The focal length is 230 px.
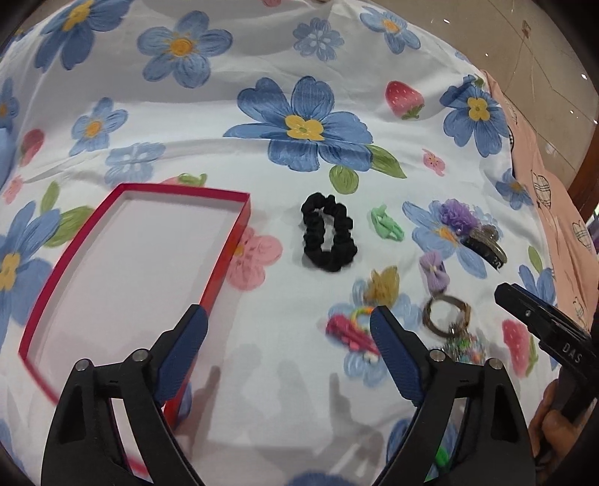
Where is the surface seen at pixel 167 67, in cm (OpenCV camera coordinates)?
(-22.6, -33.2, 28.7)

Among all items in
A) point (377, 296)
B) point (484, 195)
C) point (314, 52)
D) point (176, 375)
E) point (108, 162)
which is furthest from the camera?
point (484, 195)

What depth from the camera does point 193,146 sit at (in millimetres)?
319

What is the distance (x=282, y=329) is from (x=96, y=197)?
1.128 feet

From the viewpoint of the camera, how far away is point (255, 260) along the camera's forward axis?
0.766 ft

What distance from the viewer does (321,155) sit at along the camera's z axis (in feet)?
1.192

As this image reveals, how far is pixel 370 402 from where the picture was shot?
15.4 centimetres

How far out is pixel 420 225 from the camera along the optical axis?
1.003ft

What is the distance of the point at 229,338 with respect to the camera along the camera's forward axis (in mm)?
181

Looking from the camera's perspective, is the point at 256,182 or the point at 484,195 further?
the point at 484,195

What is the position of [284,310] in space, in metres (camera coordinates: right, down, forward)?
(-0.004, 0.059, 0.204)

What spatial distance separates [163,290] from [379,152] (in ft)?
1.358

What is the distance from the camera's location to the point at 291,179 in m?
0.314

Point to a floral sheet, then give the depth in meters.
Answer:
(262, 57), 0.342 meters

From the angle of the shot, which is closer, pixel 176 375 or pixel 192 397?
pixel 176 375

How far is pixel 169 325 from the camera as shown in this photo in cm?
18.0

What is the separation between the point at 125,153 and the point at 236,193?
0.238 meters

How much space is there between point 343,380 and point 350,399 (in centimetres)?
1.9
